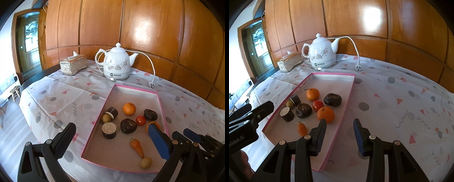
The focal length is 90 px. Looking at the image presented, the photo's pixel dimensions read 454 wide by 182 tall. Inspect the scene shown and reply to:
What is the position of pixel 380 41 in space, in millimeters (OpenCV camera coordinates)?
(215, -295, 348)

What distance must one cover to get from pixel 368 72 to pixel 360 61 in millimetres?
137

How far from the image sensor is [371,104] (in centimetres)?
23.0

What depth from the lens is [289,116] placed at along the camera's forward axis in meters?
0.20

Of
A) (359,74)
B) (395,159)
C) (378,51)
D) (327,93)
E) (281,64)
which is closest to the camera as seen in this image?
(395,159)

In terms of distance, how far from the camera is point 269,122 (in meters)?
0.18

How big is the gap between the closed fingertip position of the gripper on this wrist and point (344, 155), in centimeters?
7.8

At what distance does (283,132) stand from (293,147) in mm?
163

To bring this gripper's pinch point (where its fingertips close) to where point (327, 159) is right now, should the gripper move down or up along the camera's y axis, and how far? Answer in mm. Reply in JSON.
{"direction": "down", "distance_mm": 79}

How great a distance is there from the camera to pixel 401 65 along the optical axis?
361mm

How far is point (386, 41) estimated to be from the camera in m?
0.33

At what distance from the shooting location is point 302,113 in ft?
0.65

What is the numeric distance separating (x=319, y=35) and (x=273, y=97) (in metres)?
0.39

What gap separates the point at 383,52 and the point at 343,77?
0.939 feet

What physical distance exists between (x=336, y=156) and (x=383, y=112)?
0.16 metres

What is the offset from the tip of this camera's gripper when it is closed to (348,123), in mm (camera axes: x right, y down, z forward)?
(19, 23, 65)

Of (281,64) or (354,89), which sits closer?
(354,89)

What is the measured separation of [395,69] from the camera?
0.37m

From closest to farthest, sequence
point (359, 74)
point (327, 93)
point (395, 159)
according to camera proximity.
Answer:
point (395, 159) → point (327, 93) → point (359, 74)

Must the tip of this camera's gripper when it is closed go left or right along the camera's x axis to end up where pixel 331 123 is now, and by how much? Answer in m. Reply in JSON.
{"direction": "left", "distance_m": 0.021}

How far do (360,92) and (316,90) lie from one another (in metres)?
0.14

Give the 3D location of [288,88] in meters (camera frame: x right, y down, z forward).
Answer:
(-0.231, -0.038, 0.338)

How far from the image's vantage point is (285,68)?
0.49 metres

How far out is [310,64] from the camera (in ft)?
1.70

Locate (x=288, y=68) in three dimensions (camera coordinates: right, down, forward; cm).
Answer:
(-35.6, -20.5, 50.2)

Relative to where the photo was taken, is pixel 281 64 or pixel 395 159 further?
pixel 281 64

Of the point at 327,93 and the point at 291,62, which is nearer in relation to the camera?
the point at 327,93
